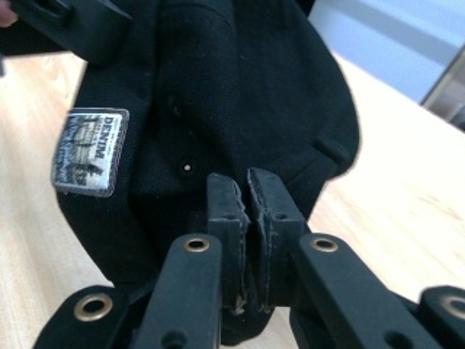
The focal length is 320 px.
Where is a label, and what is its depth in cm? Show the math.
Pixel: (87, 151)
Opposite edges: (80, 192), (97, 110)
Apparent size = √((97 − 80)² + (192 − 110)²) = 84 px
Actual size ≈ 2.9 cm
Distance from the camera = focal length × actual size / apparent size = 320 × 2.9 / 84 = 11.0 cm
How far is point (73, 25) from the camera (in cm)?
10.9
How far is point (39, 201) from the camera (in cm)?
23.9
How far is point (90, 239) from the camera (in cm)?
11.8
